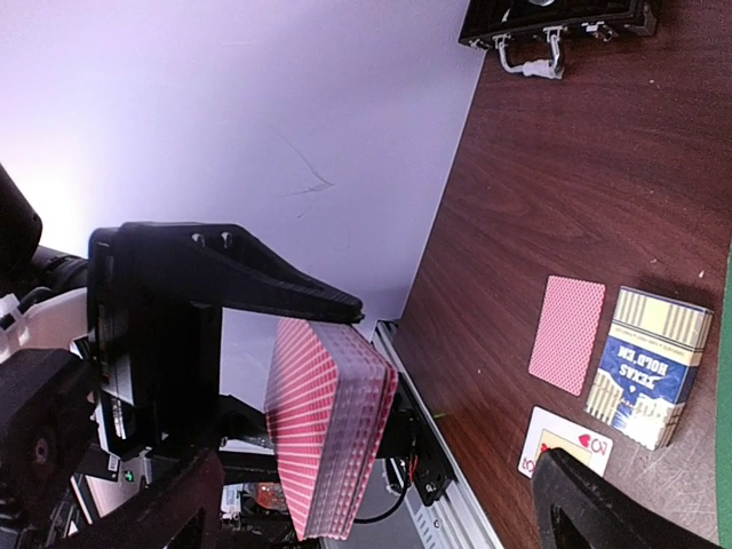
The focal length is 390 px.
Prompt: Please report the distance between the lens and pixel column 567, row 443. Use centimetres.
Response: 25.8 centimetres

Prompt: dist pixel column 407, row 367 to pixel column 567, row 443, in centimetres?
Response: 29.5 centimetres

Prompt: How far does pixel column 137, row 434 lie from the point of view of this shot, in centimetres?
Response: 14.1 centimetres

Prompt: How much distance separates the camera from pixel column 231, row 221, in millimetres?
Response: 527 millimetres

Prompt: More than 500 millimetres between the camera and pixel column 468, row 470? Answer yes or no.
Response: no

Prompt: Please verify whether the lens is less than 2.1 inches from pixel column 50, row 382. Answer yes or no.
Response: no

